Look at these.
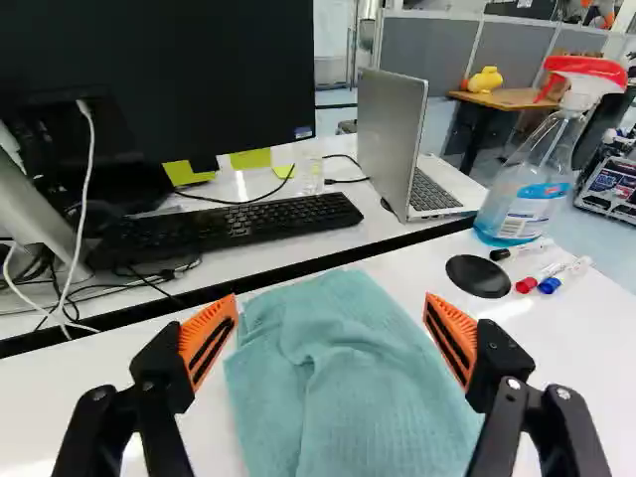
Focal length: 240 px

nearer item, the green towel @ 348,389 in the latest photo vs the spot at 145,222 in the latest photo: The green towel @ 348,389 in the latest photo.
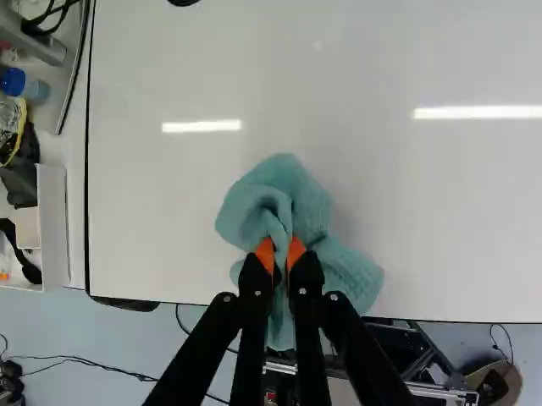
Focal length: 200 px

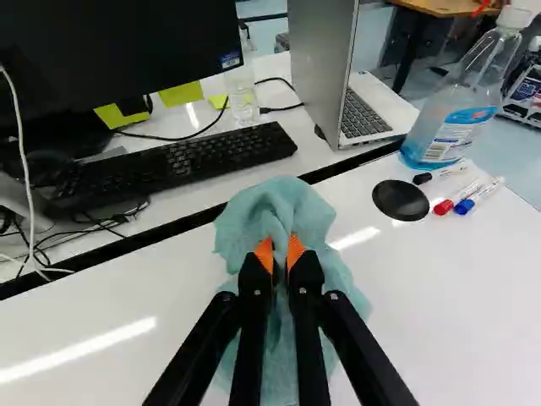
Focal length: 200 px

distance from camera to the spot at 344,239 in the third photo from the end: 0.427 m.
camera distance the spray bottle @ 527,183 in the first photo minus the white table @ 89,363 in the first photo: 0.075 m.
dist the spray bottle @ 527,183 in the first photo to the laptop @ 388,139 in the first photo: 0.234 m.
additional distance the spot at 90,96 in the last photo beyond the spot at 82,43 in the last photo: 0.044 m.
